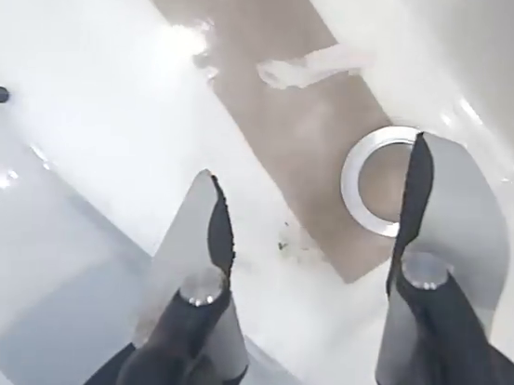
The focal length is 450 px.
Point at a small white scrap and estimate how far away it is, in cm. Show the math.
Position in the image: (319, 68)
Opposite edges: (262, 80), (368, 54)
Span in pixels = √((368 - 262)² + (80 - 54)²) = 109 px
Actual span ≈ 4.9 cm
Depth = focal length × actual span / span in pixels = 450 × 4.9 / 109 = 20.2 cm
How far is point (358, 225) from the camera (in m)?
0.211
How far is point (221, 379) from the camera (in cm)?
8.2
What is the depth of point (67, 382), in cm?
12.9
